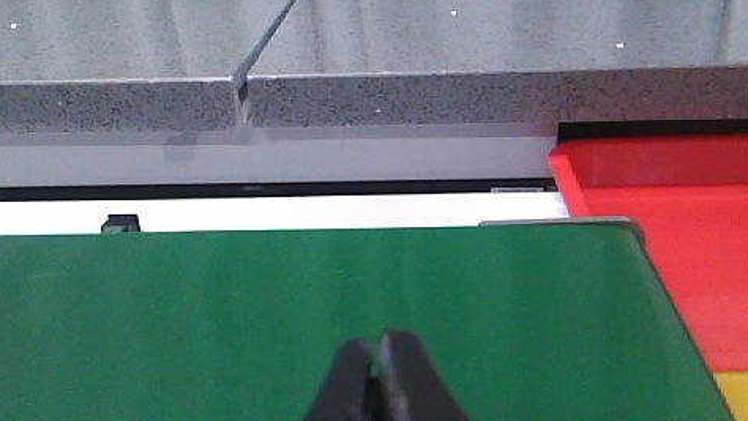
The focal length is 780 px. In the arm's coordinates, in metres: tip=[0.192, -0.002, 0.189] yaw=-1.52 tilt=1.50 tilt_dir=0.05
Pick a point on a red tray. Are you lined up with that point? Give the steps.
Red tray: pixel (733, 240)
Spot straight below the gripper: below the picture
Offset right in the picture ≈ 0.212 m
Offset up in the picture ≈ 0.340 m
Picture right, in the arm's axes = (cos(yaw), sin(yaw)) = (cos(-1.52), sin(-1.52)) = (0.051, -0.999)
Picture up, in the arm's axes = (-sin(yaw), cos(yaw)) = (0.999, 0.051)
Move = offset right * picture right + offset up * picture up = 0.212 * (0.051, -0.999) + 0.340 * (0.999, 0.051) = (0.350, -0.194) m
Goal = tip + move = (0.192, -0.002) + (0.350, -0.194) = (0.542, -0.196) m
Distance to move = sqrt(0.350^2 + (-0.194)^2) = 0.400 m
Lined up (within 0.02 m)? 0.400 >= 0.02, so no
